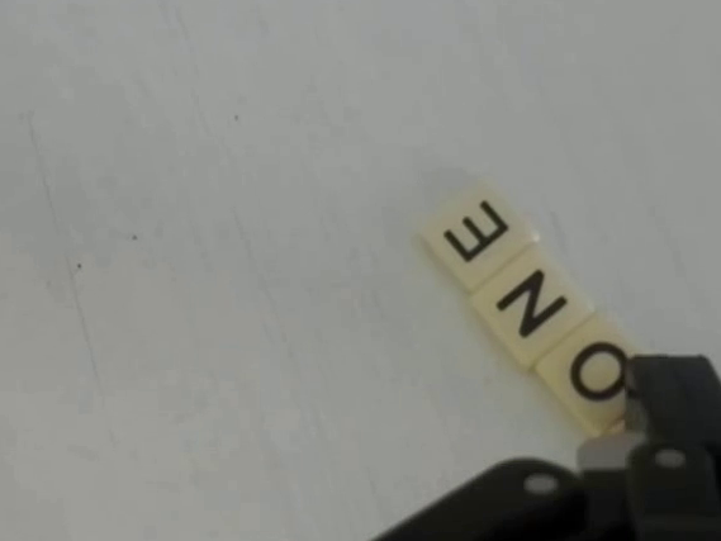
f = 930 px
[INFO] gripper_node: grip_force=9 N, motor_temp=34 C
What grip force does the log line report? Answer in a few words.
9 N
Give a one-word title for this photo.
Tiles
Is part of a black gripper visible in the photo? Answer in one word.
Yes
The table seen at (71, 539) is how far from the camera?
19.7cm
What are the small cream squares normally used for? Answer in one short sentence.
They are letter tiles used for spelling words in a game.
